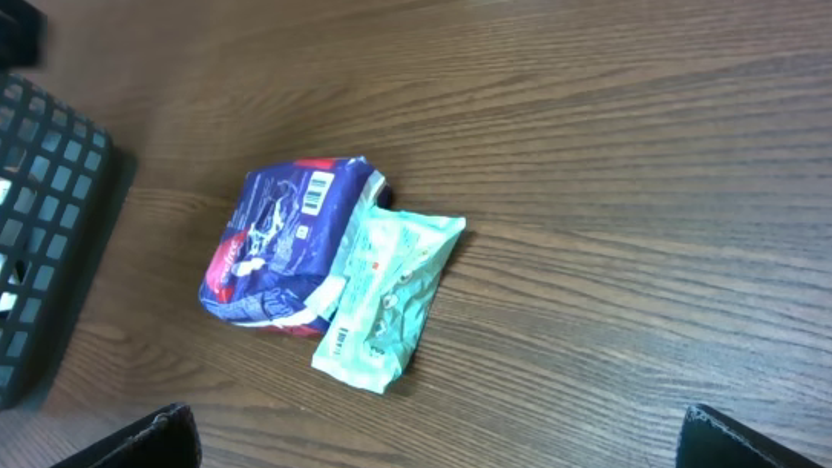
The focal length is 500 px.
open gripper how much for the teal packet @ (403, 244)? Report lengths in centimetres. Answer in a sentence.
A gripper closing on the teal packet @ (403, 244) needs an opening of about 5.9 centimetres.
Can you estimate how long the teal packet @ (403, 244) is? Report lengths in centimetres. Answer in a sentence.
The physical length of the teal packet @ (403, 244) comes to roughly 11.9 centimetres.
